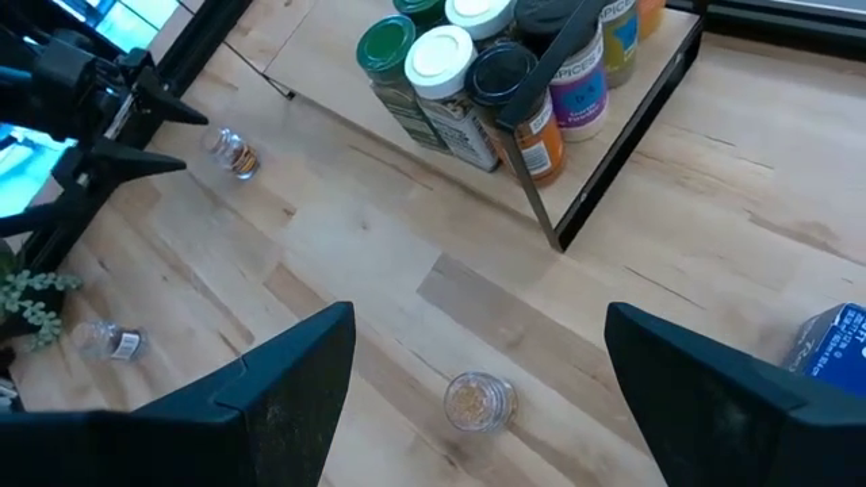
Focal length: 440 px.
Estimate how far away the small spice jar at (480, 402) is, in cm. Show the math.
Real span ≈ 3.7 cm
Edge pixels: (480, 372), (480, 432)
Apparent span = 432 - 372 = 60 px
Depth = focal length × real span / apparent span = 440 × 3.7 / 60 = 27.1 cm
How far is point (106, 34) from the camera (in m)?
0.82
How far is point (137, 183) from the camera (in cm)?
62.6
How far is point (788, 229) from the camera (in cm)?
29.6
